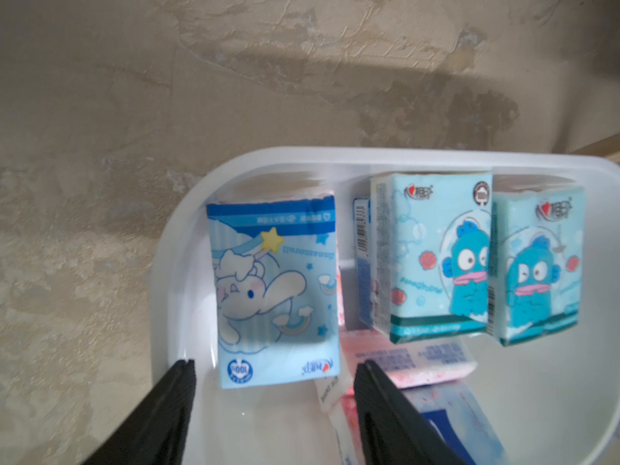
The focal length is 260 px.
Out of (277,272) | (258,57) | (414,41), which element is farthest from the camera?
(414,41)

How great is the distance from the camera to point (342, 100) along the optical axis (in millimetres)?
158

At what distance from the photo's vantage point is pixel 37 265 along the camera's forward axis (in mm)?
116

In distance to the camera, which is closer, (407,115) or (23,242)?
(23,242)

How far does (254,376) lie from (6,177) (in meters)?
0.146

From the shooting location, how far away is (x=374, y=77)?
0.535 ft

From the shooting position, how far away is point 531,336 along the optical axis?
0.469ft

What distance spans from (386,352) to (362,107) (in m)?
0.131

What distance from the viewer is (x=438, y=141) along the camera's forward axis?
0.184 meters

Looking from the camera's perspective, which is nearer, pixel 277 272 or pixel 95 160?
pixel 277 272

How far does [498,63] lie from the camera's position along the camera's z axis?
0.192m

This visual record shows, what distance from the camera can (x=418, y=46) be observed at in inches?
6.70

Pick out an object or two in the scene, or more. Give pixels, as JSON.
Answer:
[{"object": "white storage box", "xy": [546, 382]}]

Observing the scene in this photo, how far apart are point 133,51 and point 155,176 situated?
2.32 inches

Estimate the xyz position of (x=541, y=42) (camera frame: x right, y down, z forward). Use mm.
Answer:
(160, -125, 202)

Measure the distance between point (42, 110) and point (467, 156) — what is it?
19.6 centimetres

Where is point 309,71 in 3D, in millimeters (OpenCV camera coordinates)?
(-1, -88, 149)

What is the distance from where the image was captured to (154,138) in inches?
5.01
